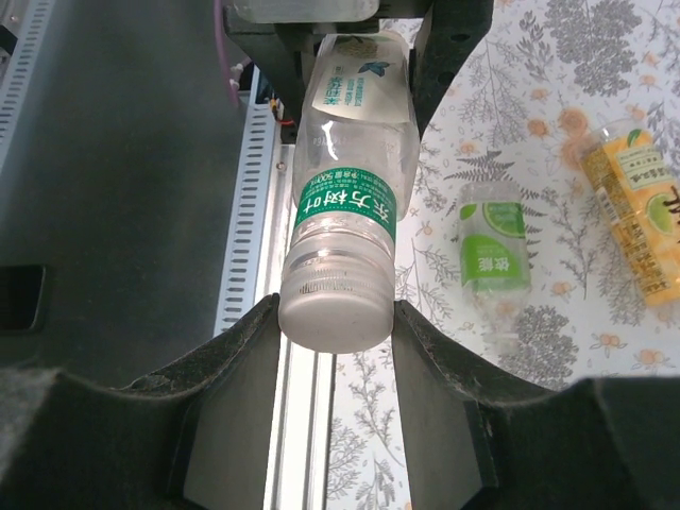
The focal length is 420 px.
Where would the bottle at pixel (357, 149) be in the camera's coordinate system (x right, y down, z forward)? Give x, y, z in cm.
Answer: (0.6, -4.4, 17.5)
